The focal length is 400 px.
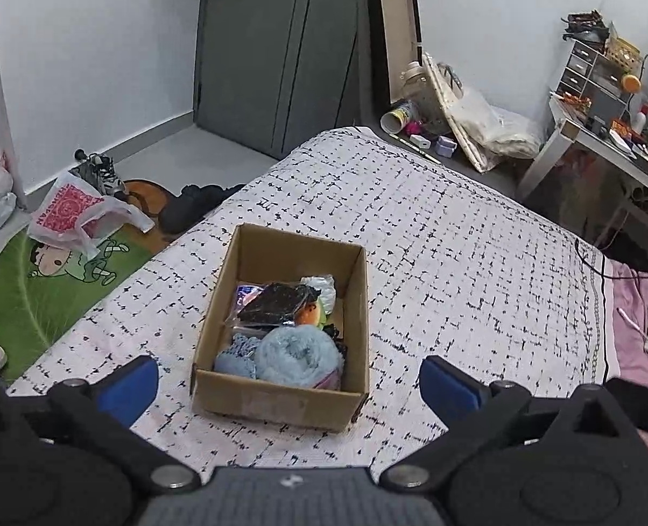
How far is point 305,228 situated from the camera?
0.600m

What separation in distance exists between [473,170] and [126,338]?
853 mm

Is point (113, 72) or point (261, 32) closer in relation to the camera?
point (113, 72)

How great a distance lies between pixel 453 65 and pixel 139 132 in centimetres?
120.6

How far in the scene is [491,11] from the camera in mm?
960

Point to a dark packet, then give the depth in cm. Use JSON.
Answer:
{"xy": [272, 303], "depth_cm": 42.6}

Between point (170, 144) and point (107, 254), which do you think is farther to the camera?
point (170, 144)

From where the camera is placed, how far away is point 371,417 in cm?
40.4

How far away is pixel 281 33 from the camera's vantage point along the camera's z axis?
4.300ft

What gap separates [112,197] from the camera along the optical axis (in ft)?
3.550

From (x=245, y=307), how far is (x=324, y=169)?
0.385 m

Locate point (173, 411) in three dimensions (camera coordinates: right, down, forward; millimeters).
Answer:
(-150, 151, 366)

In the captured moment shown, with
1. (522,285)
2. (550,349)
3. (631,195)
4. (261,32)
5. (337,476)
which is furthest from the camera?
(261,32)

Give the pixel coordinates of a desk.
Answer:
(639, 164)

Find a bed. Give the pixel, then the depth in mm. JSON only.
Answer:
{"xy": [456, 249], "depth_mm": 635}

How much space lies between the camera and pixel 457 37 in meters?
1.063

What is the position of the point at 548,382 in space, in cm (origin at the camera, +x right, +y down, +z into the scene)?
(30.3, 15.7, 45.8)

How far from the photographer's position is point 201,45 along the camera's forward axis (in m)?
1.477

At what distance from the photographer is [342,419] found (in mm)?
349

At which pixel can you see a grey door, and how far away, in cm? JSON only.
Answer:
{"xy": [278, 45], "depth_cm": 134.5}

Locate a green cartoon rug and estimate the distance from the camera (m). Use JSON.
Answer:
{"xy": [52, 281], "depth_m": 0.925}

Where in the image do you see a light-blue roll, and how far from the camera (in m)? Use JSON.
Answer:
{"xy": [297, 354], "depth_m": 0.374}

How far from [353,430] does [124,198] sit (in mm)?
1130
